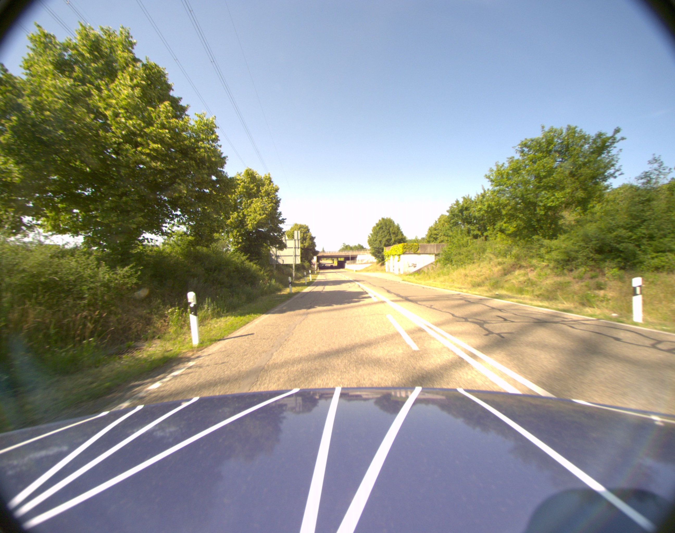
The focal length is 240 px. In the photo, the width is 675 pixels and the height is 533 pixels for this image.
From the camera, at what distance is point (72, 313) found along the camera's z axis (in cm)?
561

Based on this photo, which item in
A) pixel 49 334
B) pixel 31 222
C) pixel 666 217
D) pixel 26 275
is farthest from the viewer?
pixel 666 217

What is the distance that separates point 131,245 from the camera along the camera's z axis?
772cm

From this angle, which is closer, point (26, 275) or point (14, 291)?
point (14, 291)

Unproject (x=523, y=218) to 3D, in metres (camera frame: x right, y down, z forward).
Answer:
(9.50, -2.61, 12.22)

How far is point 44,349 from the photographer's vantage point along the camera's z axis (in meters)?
4.57

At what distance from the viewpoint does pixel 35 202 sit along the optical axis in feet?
22.8

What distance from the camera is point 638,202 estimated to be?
29.5 feet

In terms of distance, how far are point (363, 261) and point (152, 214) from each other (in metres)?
61.6

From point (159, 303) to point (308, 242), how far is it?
44.2 m

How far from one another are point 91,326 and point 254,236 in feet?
43.1

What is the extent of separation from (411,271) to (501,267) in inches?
732

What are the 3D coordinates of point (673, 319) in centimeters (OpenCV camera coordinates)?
(910, 138, 643)

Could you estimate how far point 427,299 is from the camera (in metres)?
10.5

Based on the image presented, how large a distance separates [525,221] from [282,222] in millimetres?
16515

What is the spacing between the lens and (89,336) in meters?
5.51

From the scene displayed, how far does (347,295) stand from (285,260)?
47.3ft

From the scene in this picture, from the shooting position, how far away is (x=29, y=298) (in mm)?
5209

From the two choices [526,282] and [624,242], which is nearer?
[624,242]

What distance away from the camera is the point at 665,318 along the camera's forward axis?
21.3ft

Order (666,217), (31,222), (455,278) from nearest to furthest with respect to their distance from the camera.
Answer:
(31,222) < (666,217) < (455,278)

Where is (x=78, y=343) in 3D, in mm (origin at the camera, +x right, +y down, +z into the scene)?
(-5662, 1612, 5157)

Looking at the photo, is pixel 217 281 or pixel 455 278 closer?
pixel 217 281
